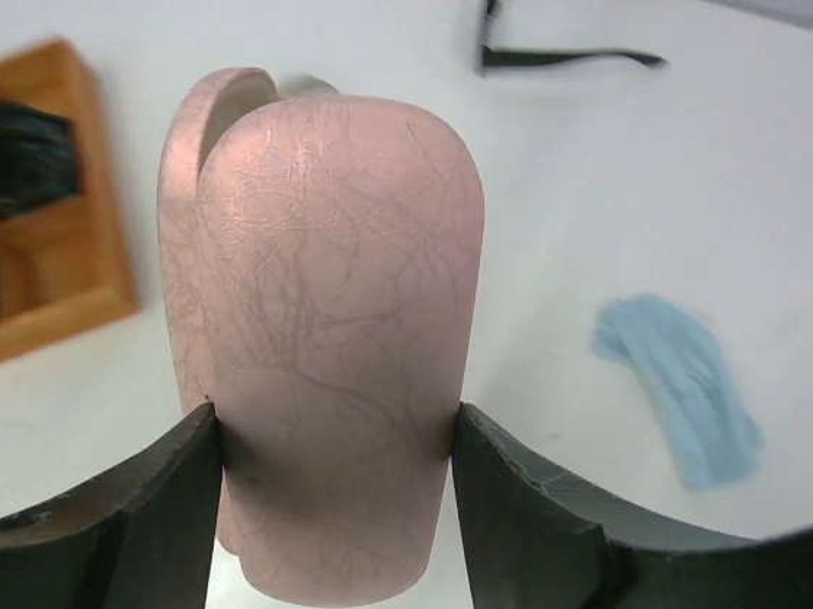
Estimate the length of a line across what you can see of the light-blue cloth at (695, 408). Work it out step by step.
Physical size ≈ 13.5 cm
Edges: (623, 300), (741, 476)
Size in pixels = √((741 - 623)² + (476 - 300)²) = 212 px
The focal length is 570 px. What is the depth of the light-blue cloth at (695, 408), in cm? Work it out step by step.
Depth = focal length · physical size / size in pixels = 570 · 13.5 / 212 = 36.3 cm
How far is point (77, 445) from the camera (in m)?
0.430
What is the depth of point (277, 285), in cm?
11.3
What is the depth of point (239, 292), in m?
0.115
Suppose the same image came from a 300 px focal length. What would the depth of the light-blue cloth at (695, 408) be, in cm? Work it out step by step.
Depth = focal length · physical size / size in pixels = 300 · 13.5 / 212 = 19.1 cm
